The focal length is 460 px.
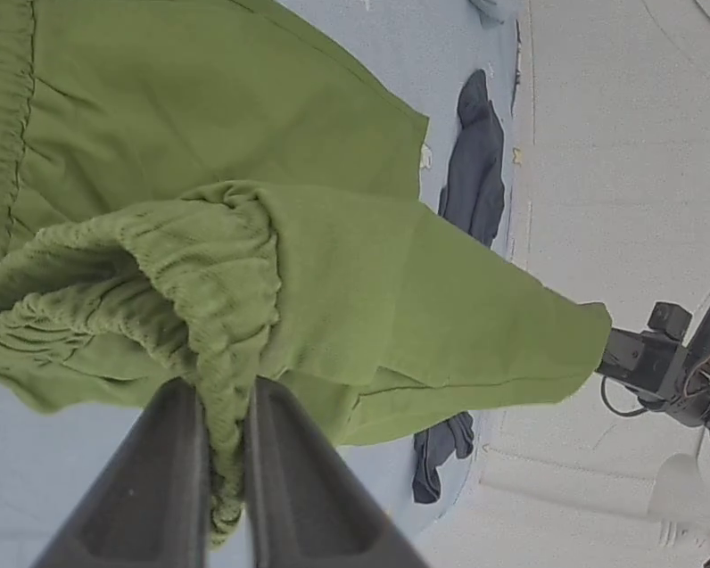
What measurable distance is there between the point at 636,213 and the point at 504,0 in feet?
1.704

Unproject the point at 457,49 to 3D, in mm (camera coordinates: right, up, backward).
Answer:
(179, 359, -686)

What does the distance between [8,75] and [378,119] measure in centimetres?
35.5

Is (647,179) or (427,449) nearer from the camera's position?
(427,449)

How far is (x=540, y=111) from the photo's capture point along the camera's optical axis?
1071 millimetres

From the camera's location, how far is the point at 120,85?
0.632 ft

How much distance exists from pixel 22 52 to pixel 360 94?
0.307 meters

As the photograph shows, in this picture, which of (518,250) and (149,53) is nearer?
(149,53)

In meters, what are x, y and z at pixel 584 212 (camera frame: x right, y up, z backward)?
(0.507, 0.130, -1.006)

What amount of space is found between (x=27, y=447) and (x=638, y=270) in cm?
105.2

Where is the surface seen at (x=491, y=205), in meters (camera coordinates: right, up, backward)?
(0.247, 0.130, -0.836)

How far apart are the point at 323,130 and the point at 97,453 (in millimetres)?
277

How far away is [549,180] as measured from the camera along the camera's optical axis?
3.436 ft

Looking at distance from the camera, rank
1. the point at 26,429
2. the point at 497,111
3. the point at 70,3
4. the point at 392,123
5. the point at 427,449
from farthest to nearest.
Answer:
the point at 497,111 > the point at 427,449 > the point at 392,123 > the point at 26,429 > the point at 70,3

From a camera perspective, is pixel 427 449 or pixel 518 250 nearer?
pixel 427 449

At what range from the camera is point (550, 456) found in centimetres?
97.6

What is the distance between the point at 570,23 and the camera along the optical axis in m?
1.049

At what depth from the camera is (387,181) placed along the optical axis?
1.573ft

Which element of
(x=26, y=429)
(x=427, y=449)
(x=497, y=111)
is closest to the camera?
(x=26, y=429)

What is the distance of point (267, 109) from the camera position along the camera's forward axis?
0.287 metres

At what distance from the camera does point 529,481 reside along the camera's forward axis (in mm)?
986

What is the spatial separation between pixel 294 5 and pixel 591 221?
87.8 centimetres

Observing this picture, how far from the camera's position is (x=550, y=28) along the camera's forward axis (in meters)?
1.072
